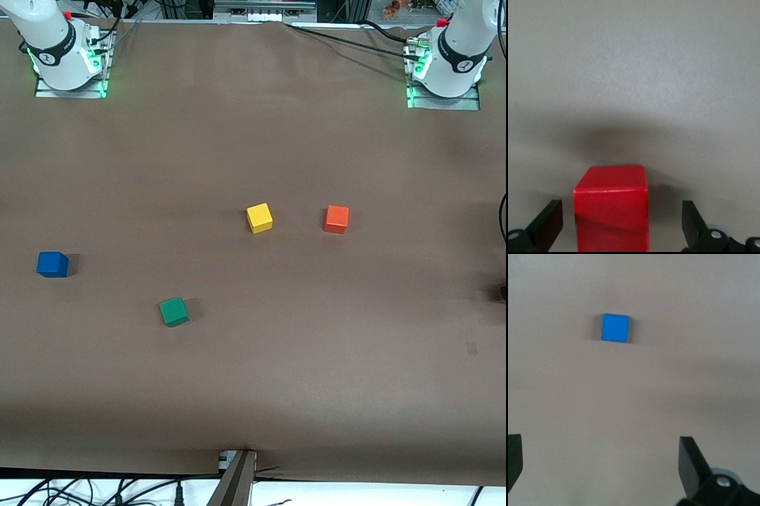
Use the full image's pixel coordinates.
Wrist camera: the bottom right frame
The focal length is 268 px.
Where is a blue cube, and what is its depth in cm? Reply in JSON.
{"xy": [615, 328], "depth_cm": 51.2}
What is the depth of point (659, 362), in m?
0.577
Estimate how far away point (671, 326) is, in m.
0.560
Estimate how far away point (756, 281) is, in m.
0.536
